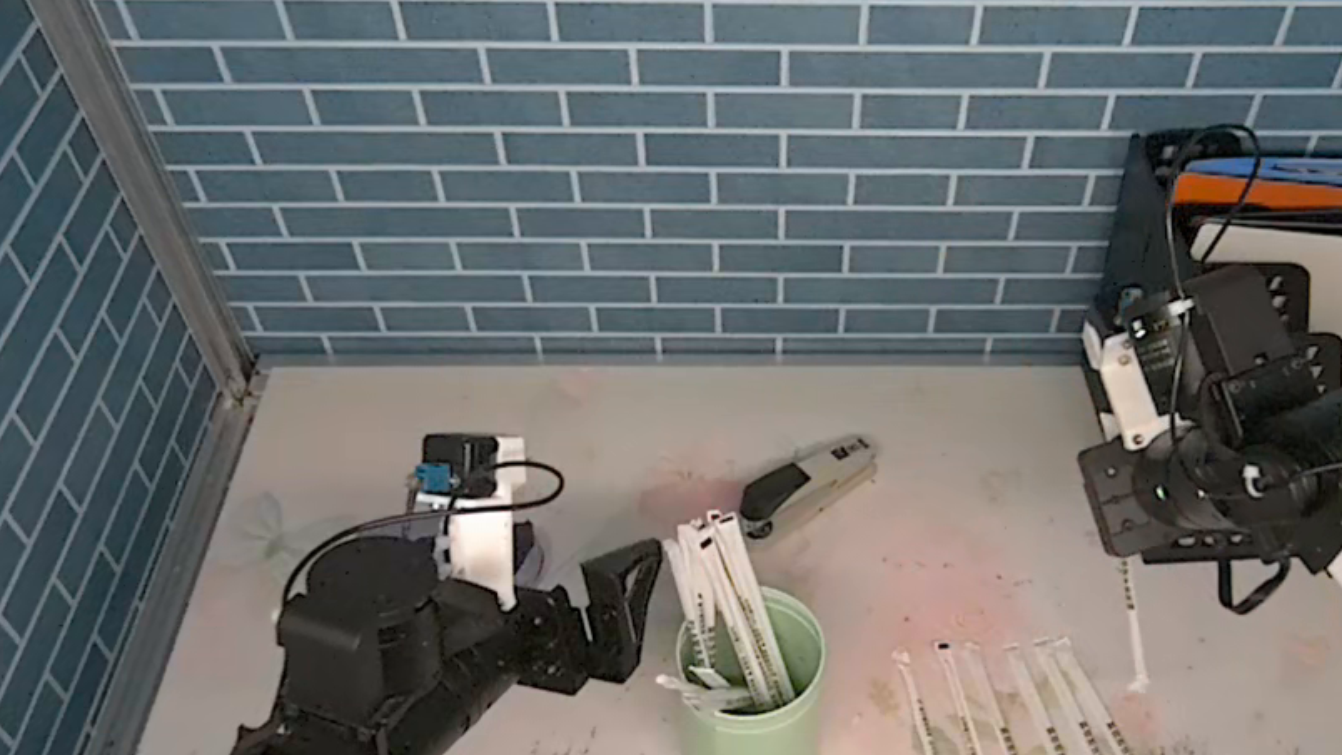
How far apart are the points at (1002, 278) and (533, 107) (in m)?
0.469
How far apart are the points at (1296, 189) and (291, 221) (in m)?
0.885
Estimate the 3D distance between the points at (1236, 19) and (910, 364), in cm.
44.2
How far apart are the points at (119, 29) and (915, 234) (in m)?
0.694
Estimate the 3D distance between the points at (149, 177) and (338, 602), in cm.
71.5
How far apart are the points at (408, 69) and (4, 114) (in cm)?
29.6
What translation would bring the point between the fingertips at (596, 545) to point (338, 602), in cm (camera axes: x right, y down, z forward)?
-8.3, 1.2, -20.6
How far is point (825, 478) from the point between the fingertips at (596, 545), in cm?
39.8
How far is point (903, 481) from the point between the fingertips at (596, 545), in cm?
47.5
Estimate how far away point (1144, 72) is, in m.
1.028
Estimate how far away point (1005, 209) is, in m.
1.131
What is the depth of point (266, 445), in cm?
118.5
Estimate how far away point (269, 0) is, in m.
0.980
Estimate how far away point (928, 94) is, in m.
1.042
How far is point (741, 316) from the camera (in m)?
1.233
